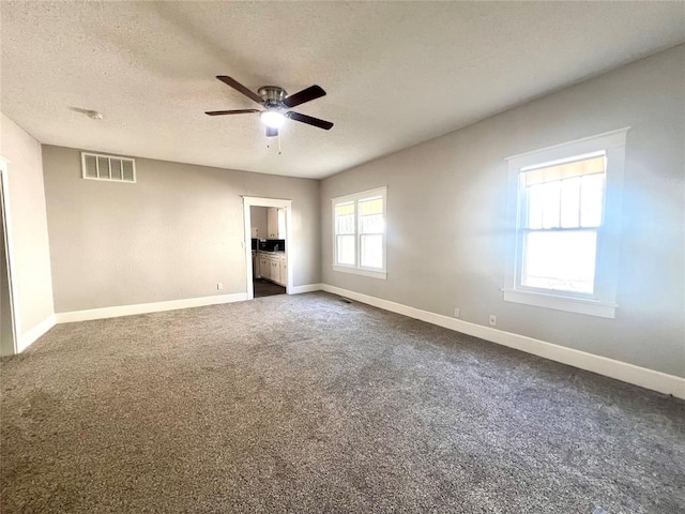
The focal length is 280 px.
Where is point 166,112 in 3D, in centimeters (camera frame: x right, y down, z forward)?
(-198, -162, 313)

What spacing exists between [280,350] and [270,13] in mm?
3010

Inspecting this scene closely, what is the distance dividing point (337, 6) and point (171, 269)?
4.94 m

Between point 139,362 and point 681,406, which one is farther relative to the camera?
point 139,362

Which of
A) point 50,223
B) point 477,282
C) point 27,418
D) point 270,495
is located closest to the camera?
point 270,495

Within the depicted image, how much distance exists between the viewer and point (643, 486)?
1.44 m

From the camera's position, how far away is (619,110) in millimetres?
2438

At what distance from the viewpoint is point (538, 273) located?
3.08 meters

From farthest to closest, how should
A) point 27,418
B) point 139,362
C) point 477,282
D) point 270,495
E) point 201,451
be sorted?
point 477,282
point 139,362
point 27,418
point 201,451
point 270,495

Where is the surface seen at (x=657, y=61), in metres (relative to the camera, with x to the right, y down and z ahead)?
(2.54, -1.57, 2.24)

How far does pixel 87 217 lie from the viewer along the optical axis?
14.6 ft

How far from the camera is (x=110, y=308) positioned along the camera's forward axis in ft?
15.3

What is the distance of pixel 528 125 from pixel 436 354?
2.69 m

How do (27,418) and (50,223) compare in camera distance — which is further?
(50,223)

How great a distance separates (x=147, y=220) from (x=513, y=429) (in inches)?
227

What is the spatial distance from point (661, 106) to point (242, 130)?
4.12m

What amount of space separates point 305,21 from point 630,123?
9.19ft

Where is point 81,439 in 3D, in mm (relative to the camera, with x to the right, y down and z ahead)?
(-1682, 1178, 1797)

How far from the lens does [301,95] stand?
230 centimetres

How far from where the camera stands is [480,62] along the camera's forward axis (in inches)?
90.8

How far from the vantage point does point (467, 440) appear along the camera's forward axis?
1.78 metres

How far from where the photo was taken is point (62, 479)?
150 centimetres
